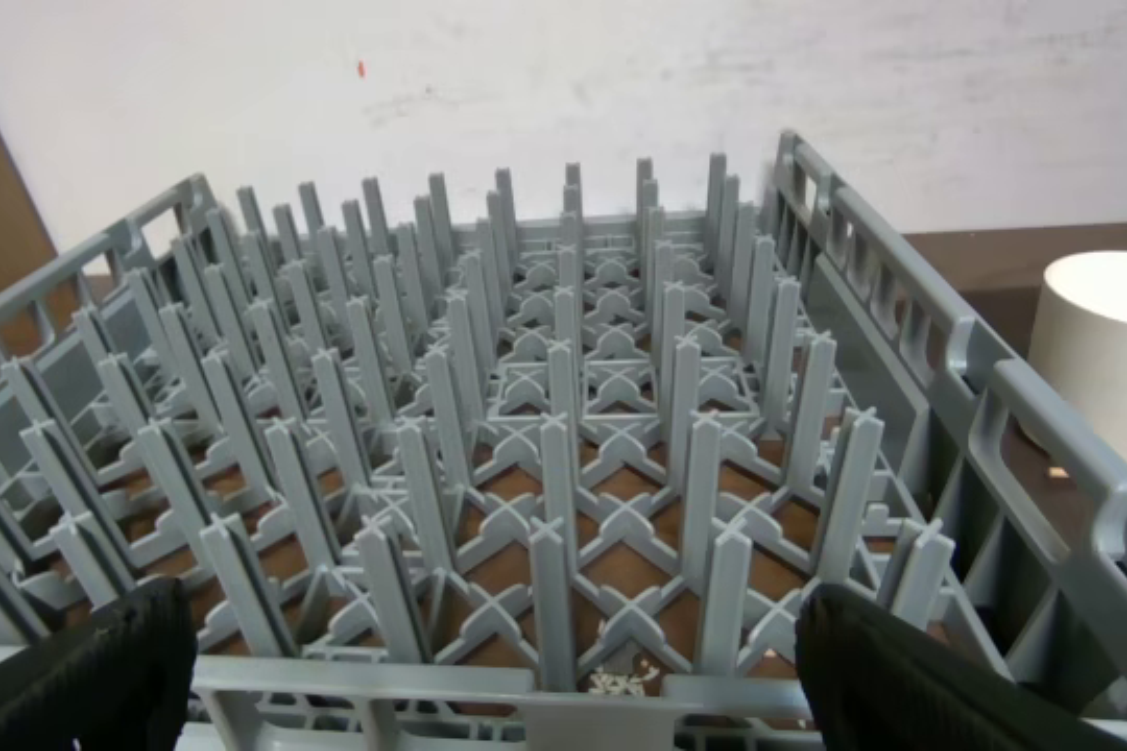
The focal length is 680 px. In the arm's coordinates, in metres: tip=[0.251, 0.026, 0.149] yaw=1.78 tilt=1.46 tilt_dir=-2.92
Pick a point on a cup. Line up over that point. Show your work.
Cup: at (1098, 313)
Where the gripper would land: below the image
Gap right in the image ≈ 0.242 m
Gap up in the image ≈ 0.185 m
Image right, in the arm's axes = (cos(yaw), sin(yaw)) = (cos(1.78), sin(1.78)) = (-0.208, 0.978)
Image up, in the arm's axes = (-sin(yaw), cos(yaw)) = (-0.978, -0.208)
Move = gap right × image right + gap up × image up = 0.242 × (-0.208, 0.978) + 0.185 × (-0.978, -0.208) = (-0.231, 0.198) m
Goal = tip + move = (0.251, 0.026) + (-0.231, 0.198) = (0.020, 0.224) m
Length of the move = √((-0.231)² + 0.198²) = 0.304 m
Lined up already (within 0.02 m)? 0.304 ≥ 0.02, so no
